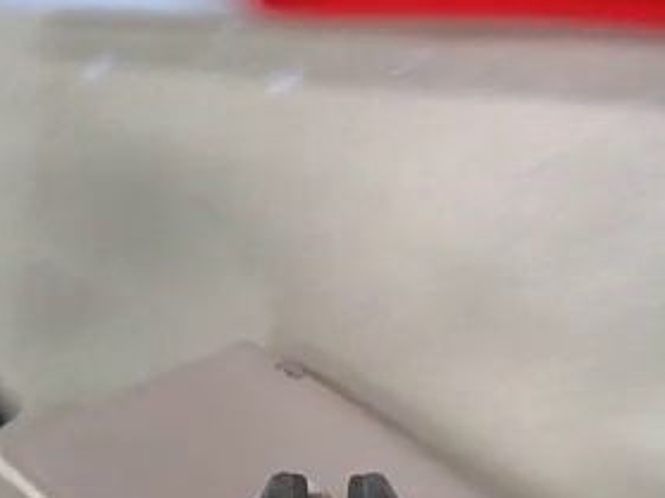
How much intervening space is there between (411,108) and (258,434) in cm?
8.1

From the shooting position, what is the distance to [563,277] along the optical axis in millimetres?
216

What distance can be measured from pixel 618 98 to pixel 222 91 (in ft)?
0.351

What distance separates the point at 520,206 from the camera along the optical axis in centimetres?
22.1

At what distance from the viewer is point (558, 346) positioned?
0.712ft

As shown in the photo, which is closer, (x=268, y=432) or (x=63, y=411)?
(x=268, y=432)

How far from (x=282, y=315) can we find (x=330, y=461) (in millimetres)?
50

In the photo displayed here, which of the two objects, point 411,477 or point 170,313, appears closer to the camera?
point 411,477

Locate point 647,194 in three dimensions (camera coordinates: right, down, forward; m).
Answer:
(0.061, -0.010, 0.204)

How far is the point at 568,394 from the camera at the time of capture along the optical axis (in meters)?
0.216

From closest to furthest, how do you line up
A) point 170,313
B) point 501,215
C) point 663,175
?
point 663,175, point 501,215, point 170,313

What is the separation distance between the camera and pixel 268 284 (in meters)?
0.267

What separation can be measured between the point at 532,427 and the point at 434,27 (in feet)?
0.293

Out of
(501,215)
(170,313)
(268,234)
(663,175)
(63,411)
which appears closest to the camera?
(663,175)

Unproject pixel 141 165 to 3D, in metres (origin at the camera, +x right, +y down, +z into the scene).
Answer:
(-0.053, -0.022, 0.294)

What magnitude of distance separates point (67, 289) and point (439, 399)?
0.446 feet

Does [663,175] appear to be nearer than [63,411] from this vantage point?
Yes

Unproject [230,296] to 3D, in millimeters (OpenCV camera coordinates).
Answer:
(-27, 13, 276)

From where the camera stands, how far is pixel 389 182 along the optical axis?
0.243 m

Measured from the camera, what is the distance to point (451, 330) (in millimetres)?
234

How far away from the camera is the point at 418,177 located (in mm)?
237

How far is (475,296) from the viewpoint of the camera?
9.04 inches

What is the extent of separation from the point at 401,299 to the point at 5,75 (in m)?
0.161
